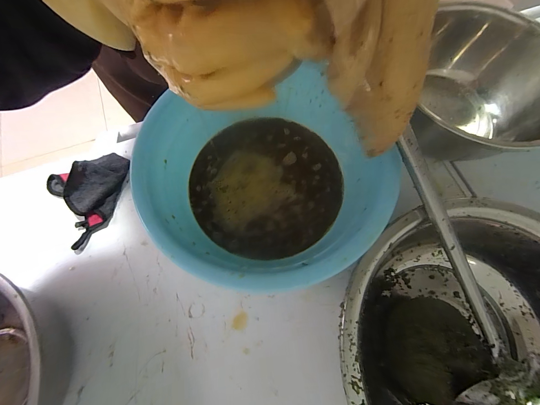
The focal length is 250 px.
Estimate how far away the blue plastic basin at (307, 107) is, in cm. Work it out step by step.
Edge pixels: (130, 174), (401, 174)
Actual span ~ 41.1 cm
Span in the image = 401 - 130 = 271 px
Distance from the camera = focal length * actual span / span in the image = 250 * 41.1 / 271 = 37.9 cm
